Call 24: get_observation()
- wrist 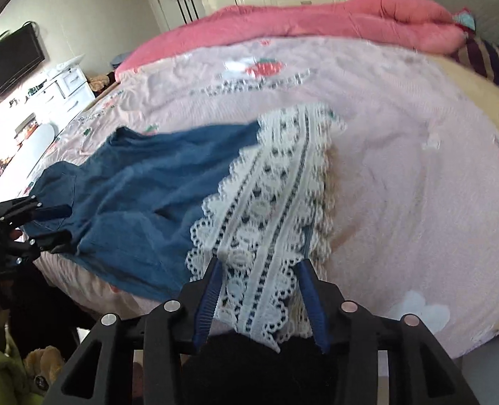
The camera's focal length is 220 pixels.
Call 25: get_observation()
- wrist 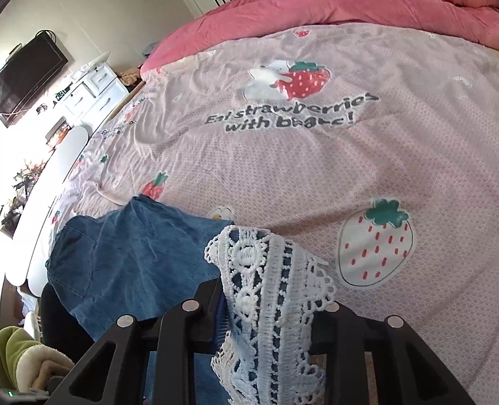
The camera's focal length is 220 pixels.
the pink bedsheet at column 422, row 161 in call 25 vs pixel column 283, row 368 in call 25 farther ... The pink bedsheet at column 422, row 161 in call 25.
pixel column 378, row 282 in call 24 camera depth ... 124 mm.
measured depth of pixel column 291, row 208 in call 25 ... 184 mm.
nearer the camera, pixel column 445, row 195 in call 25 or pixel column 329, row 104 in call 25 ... Pixel column 445, row 195 in call 25.
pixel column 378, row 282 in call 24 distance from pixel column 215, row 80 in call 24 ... 470 mm.
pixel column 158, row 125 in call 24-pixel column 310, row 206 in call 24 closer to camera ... Pixel column 310, row 206 in call 24.
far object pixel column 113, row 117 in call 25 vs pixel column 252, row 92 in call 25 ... Pixel column 113, row 117 in call 25.
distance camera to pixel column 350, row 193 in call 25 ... 165 mm.
